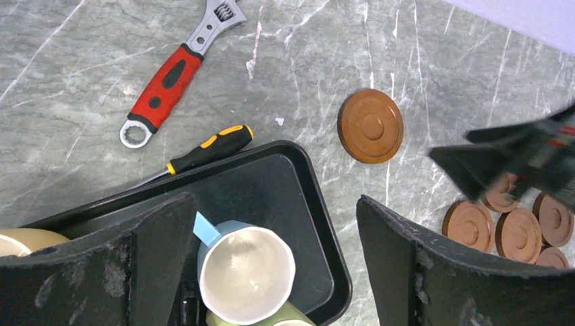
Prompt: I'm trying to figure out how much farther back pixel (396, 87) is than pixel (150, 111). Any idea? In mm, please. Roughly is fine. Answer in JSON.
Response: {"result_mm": 140}

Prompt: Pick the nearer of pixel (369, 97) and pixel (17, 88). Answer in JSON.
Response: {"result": "pixel (17, 88)"}

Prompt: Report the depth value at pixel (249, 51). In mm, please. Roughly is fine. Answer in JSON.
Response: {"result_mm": 383}

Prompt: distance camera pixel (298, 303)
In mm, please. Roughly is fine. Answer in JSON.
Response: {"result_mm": 380}

